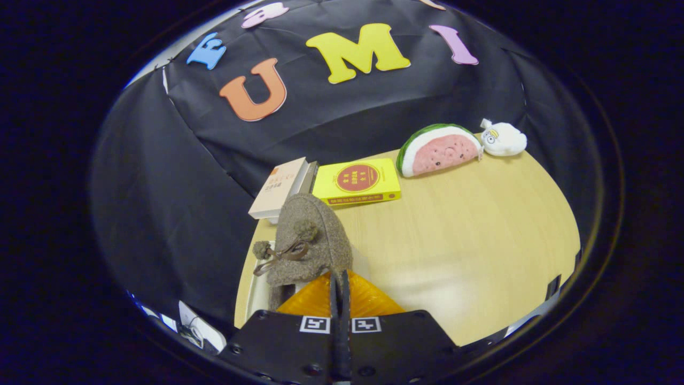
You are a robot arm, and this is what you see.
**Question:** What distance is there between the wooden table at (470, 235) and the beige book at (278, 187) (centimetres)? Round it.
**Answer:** 63 cm

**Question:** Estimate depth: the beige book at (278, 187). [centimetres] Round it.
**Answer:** 59 cm

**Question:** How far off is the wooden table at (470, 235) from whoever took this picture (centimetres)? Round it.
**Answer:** 32 cm

